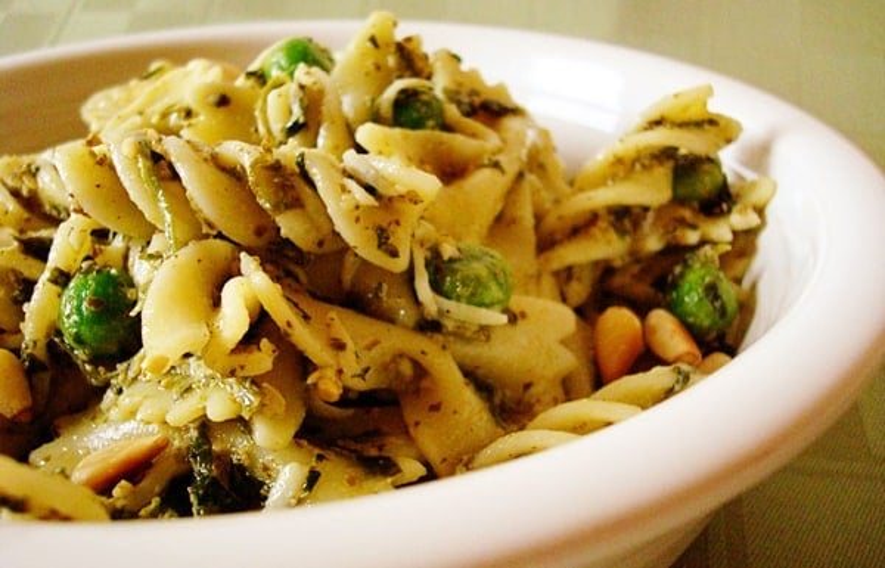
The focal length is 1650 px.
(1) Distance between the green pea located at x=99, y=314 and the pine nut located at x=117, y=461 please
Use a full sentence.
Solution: The pine nut located at x=117, y=461 lies at a distance from the green pea located at x=99, y=314 of about 0.6 inches.
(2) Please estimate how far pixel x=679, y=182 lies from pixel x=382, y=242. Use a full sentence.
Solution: The 3D distance between pixel x=679, y=182 and pixel x=382, y=242 comes to 2.2 inches.
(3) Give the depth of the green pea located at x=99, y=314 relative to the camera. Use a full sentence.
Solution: The distance from the camera to the green pea located at x=99, y=314 is 6.8 inches.
